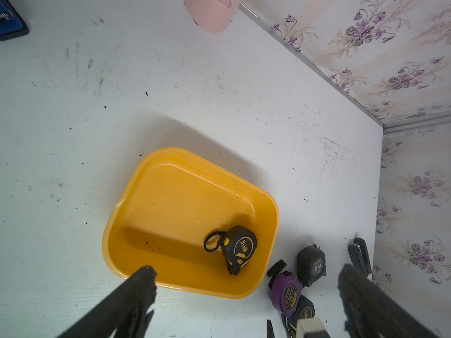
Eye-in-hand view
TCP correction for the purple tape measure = right: 7.9 cm; down: 29.4 cm
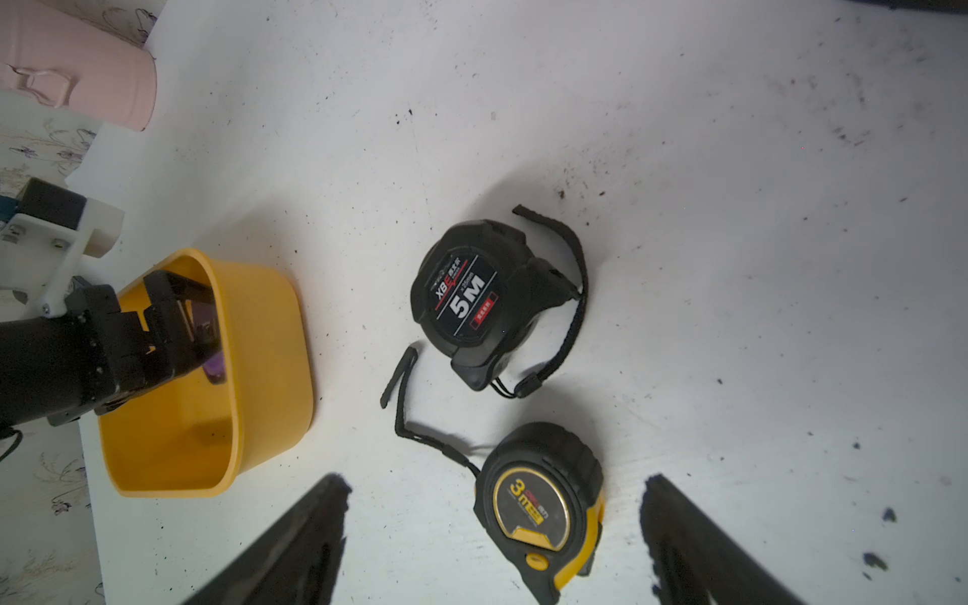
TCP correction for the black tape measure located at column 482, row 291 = left: 0.3 cm; up: 1.9 cm
